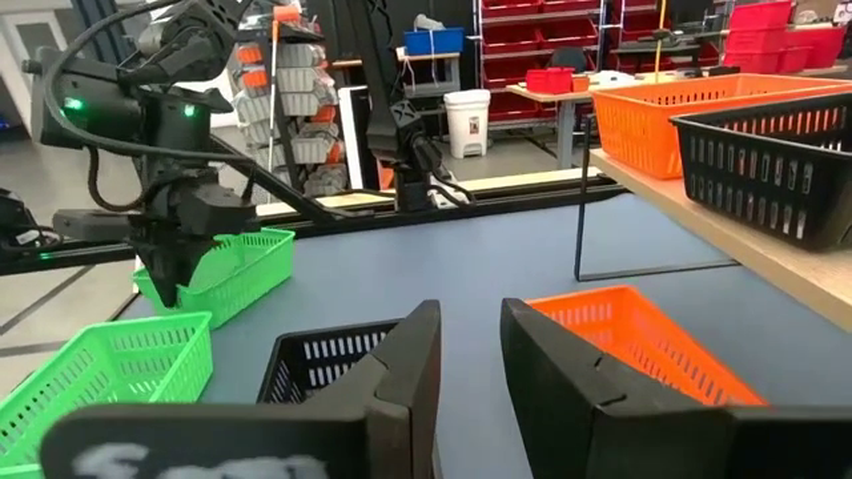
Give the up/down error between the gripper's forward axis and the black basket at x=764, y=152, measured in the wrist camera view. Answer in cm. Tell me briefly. Around 2.5 cm up, I think.
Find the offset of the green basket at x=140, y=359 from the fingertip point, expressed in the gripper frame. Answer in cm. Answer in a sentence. Shift 25.3 cm to the left, 16.3 cm down and 20.6 cm forward.
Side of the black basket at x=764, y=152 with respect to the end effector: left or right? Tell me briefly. Looks like right.
